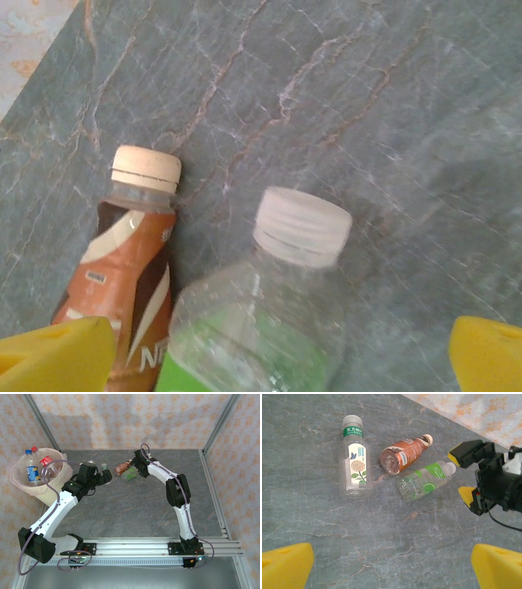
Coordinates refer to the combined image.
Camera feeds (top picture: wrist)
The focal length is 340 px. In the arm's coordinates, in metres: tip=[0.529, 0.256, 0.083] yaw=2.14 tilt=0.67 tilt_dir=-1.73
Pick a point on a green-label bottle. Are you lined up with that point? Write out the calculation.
Green-label bottle: pixel (268, 330)
Going straight down, the gripper lands at: (334, 295)
Error right in the picture ≈ -0.013 m
Error up in the picture ≈ -0.007 m
Picture right, in the arm's axes = (cos(yaw), sin(yaw)) = (cos(2.14), sin(2.14)) = (-0.539, 0.842)
Picture up, in the arm's axes = (-sin(yaw), cos(yaw)) = (-0.842, -0.539)
Move = error right * picture right + error up * picture up = -0.013 * (-0.539, 0.842) + (-0.007) * (-0.842, -0.539) = (0.013, -0.007) m
Target = tip + move = (0.529, 0.256) + (0.013, -0.007) = (0.542, 0.249) m
Distance to move = sqrt(0.013^2 + (-0.007)^2) = 0.015 m
Lined up (within 0.02 m)? 0.015 < 0.02, so yes
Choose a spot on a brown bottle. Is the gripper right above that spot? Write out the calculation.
Brown bottle: pixel (130, 251)
Going straight down, the gripper lands at: (334, 295)
Error right in the picture ≈ -0.091 m
Error up in the picture ≈ 0.012 m
Picture right, in the arm's axes = (cos(yaw), sin(yaw)) = (cos(2.14), sin(2.14)) = (-0.539, 0.842)
Picture up, in the arm's axes = (-sin(yaw), cos(yaw)) = (-0.842, -0.539)
Move = error right * picture right + error up * picture up = -0.091 * (-0.539, 0.842) + 0.012 * (-0.842, -0.539) = (0.039, -0.083) m
Target = tip + move = (0.529, 0.256) + (0.039, -0.083) = (0.568, 0.173) m
Distance to move = sqrt(0.039^2 + (-0.083)^2) = 0.092 m
Lined up (within 0.02 m)? 0.092 >= 0.02, so no
